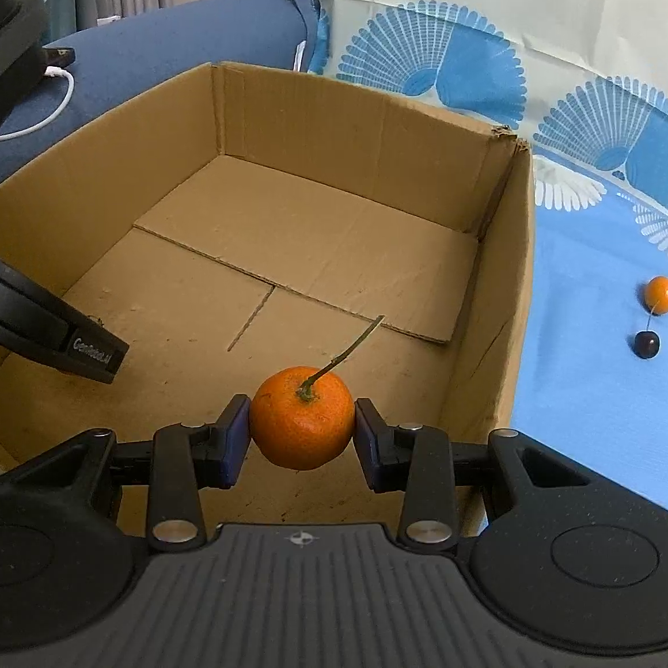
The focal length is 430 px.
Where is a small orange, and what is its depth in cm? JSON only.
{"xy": [299, 435], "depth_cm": 12.3}
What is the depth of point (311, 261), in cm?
31.6
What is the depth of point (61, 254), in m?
0.27
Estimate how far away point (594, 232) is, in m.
0.40
